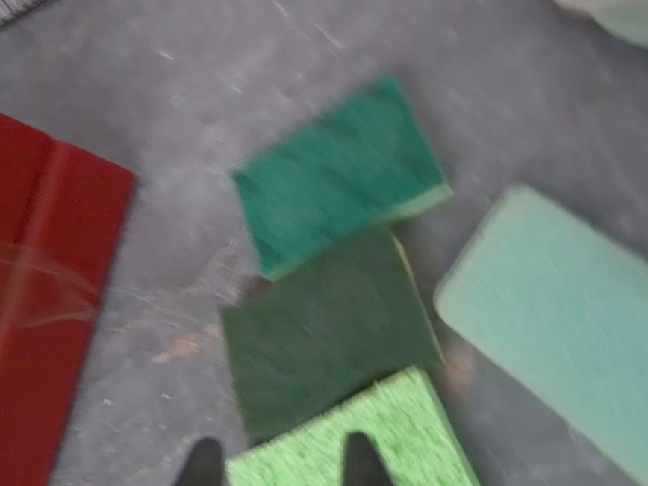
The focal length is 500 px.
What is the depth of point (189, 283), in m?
0.333
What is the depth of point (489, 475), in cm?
23.5
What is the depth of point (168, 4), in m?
0.413
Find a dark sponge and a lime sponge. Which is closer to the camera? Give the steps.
Dark sponge: pixel (325, 331), depth ≈ 26.2 cm
Lime sponge: pixel (420, 463), depth ≈ 22.9 cm
Depths: 22.9 < 26.2
Closer to the camera: lime sponge
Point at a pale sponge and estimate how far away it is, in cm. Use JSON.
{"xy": [612, 346], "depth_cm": 20.5}
